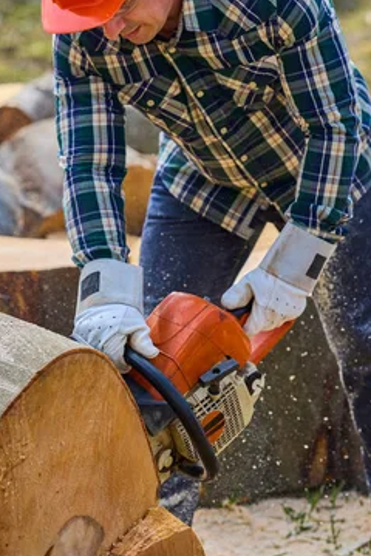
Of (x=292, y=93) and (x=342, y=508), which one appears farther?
(x=342, y=508)

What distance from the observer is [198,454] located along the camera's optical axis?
5.09 metres

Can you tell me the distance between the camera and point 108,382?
4629 mm

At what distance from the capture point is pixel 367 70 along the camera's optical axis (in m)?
16.2

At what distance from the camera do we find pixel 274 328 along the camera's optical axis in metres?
5.72

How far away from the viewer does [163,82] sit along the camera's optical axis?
568cm

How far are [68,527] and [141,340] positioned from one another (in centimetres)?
59

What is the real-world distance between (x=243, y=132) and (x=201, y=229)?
0.52 meters

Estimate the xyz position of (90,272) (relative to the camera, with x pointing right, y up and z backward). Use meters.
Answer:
(-0.21, 0.01, -5.52)

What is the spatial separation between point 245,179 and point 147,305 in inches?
16.7

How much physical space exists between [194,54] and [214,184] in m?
0.83

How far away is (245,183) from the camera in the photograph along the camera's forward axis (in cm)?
613

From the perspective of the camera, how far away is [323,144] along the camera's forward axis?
555 centimetres

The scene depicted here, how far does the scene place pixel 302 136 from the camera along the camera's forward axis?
5.91 m

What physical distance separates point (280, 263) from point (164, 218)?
0.85 m

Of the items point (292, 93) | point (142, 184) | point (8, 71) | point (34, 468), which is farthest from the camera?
point (8, 71)

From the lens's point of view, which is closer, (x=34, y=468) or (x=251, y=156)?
(x=34, y=468)

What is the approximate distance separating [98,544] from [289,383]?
107 inches

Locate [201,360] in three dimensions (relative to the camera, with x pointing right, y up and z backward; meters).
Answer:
(0.03, -0.17, -5.17)

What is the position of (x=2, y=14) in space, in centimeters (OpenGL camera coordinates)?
(-132, 190, -1763)

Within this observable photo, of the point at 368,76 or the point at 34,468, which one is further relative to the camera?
the point at 368,76

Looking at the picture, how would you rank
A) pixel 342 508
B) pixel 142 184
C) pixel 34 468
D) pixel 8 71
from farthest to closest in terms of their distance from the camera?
1. pixel 8 71
2. pixel 142 184
3. pixel 342 508
4. pixel 34 468

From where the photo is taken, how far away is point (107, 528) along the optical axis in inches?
189
